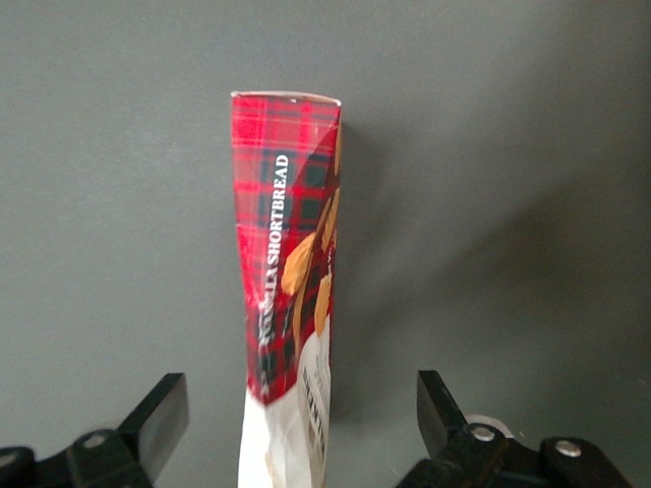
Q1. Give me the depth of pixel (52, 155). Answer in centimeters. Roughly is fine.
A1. 24 cm.

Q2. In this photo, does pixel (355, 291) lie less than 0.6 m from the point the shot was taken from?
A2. Yep

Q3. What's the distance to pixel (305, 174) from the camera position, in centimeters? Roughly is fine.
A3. That's 15 cm.

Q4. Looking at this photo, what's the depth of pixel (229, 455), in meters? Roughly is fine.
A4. Depth: 0.29 m.

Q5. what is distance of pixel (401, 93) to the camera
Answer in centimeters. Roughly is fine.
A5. 24 cm, roughly.

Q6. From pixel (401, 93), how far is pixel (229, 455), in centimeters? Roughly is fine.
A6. roughly 28 cm

